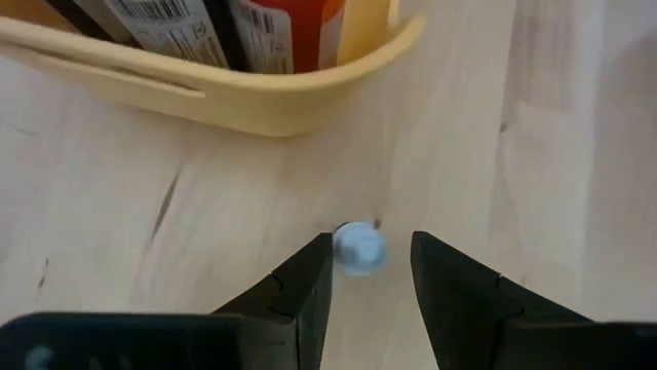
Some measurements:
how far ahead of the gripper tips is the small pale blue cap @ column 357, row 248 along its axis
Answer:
8 mm
